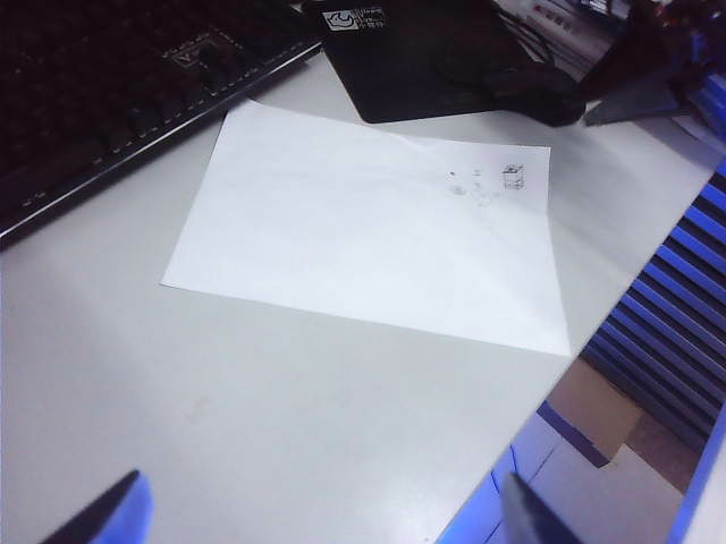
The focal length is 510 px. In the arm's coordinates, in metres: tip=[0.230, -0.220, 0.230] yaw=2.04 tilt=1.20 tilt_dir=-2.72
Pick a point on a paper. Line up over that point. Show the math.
Paper: at (326, 215)
Going straight down, the gripper lands: below the image
Offset right in the image ≈ -0.007 m
Offset up in the image ≈ 0.265 m
Image right, in the arm's axes = (cos(yaw), sin(yaw)) = (cos(2.04), sin(2.04)) = (-0.452, 0.892)
Image up, in the arm's axes = (-sin(yaw), cos(yaw)) = (-0.892, -0.452)
Move = offset right × image right + offset up × image up = -0.007 × (-0.452, 0.892) + 0.265 × (-0.892, -0.452) = (-0.233, -0.126) m
New position = tip + move = (0.230, -0.220) + (-0.233, -0.126) = (-0.003, -0.346) m
Distance to move = √((-0.233)² + (-0.126)²) = 0.265 m
Lined up to begin with (within 0.02 m)? 0.265 ≥ 0.02, so no
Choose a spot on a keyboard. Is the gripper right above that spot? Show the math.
Keyboard: at (104, 78)
Going straight down, the gripper lands: below the image
Offset right in the image ≈ -0.182 m
Offset up in the image ≈ 0.328 m
Image right, in the arm's axes = (cos(yaw), sin(yaw)) = (cos(2.04), sin(2.04)) = (-0.452, 0.892)
Image up, in the arm's axes = (-sin(yaw), cos(yaw)) = (-0.892, -0.452)
Move = offset right × image right + offset up × image up = -0.182 × (-0.452, 0.892) + 0.328 × (-0.892, -0.452) = (-0.210, -0.311) m
New position = tip + move = (0.230, -0.220) + (-0.210, -0.311) = (0.020, -0.531) m
Distance to move = √((-0.210)² + (-0.311)²) = 0.375 m
Lined up (within 0.02 m)? 0.375 ≥ 0.02, so no
